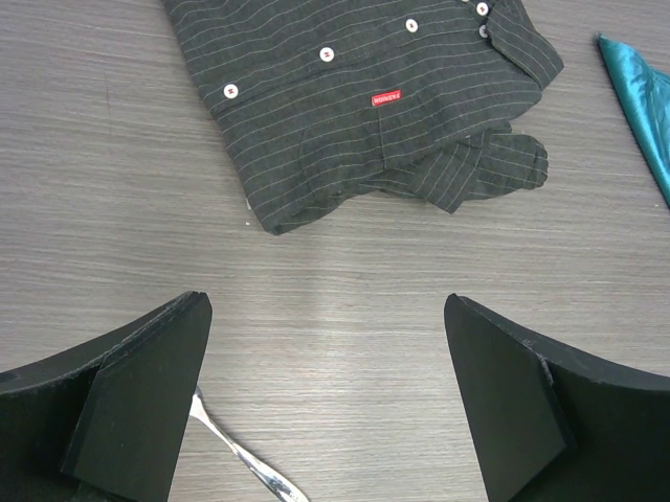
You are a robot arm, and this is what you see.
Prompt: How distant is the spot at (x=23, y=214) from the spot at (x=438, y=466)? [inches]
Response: About 16.5in, straight-line.

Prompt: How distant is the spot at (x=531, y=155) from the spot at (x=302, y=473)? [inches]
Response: About 13.4in, straight-line.

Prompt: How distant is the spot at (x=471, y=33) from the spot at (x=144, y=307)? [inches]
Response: About 14.9in, straight-line.

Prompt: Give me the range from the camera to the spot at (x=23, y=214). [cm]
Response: 33.6cm from the camera.

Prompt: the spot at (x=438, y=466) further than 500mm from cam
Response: Nope

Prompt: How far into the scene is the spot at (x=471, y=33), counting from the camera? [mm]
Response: Looks like 372mm.

